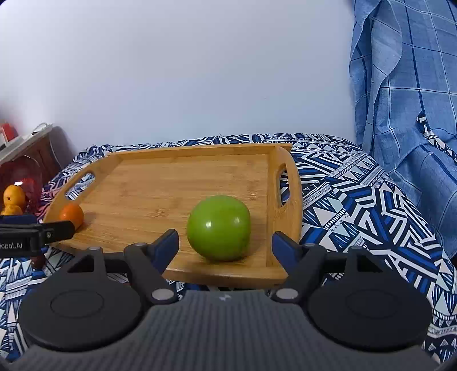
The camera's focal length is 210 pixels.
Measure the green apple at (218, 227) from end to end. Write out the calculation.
Real size ≈ 5.7 cm
Edges: (218, 195), (218, 260)
Size in pixels = 260 - 195 = 65 px
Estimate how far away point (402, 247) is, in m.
0.178
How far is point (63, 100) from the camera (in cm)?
51.3
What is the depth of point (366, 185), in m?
0.285
